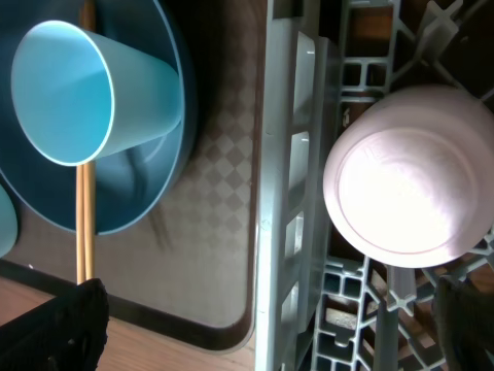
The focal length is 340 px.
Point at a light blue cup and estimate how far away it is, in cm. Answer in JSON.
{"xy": [97, 92], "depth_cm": 21.7}
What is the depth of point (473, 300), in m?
0.08
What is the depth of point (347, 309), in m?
0.23
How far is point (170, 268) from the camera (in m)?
0.29
